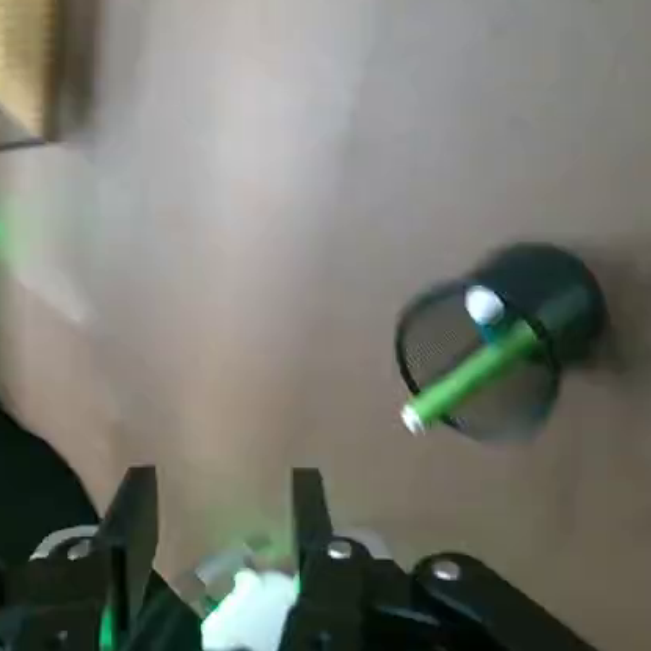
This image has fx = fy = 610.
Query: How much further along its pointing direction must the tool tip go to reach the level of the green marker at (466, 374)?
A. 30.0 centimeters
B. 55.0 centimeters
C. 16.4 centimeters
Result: C. 16.4 centimeters
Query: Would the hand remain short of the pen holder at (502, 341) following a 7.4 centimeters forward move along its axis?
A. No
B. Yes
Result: B. Yes
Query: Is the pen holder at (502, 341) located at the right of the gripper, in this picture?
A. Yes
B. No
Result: A. Yes
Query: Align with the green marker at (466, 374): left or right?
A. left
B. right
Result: B. right
